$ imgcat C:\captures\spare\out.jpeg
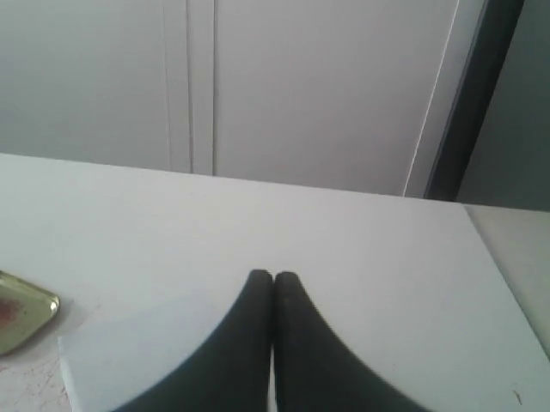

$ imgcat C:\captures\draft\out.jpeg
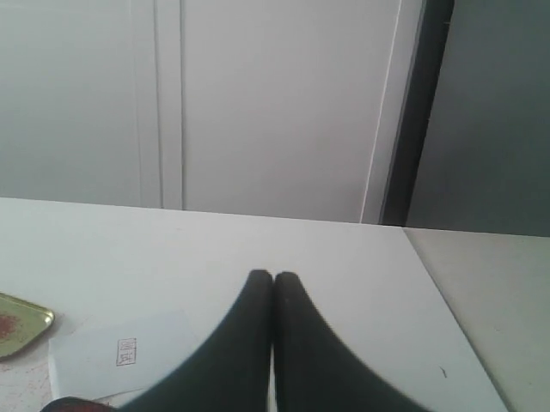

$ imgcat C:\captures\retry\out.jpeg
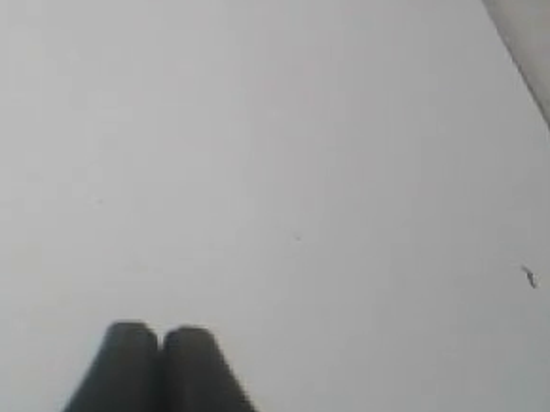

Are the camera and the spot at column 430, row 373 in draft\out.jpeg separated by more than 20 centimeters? yes
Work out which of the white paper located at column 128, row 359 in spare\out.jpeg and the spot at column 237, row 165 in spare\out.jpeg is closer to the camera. The white paper located at column 128, row 359 in spare\out.jpeg is closest.
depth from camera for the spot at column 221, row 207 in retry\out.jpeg Depth: 48.4 centimeters.
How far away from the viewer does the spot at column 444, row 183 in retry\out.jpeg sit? Somewhere near 52.2 centimeters.
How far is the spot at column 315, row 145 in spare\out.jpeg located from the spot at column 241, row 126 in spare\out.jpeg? It's about 19.5 centimeters.
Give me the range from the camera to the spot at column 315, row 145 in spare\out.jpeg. The depth is 106.8 centimeters.
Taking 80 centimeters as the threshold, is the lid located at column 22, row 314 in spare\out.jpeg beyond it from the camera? no
